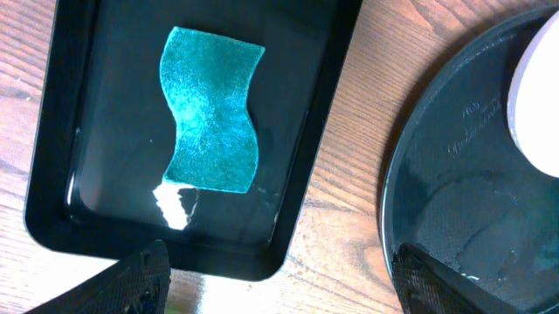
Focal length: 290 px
[request] If the gripper stays where it is, which is closer to its fingertips, the small tray located at 470,204 or the green sponge located at 208,61?
[reply] green sponge
[request] In the picture, would the small tray located at 470,204 be moved right or left to get to the rectangular black tray located at 103,145?
[reply] left
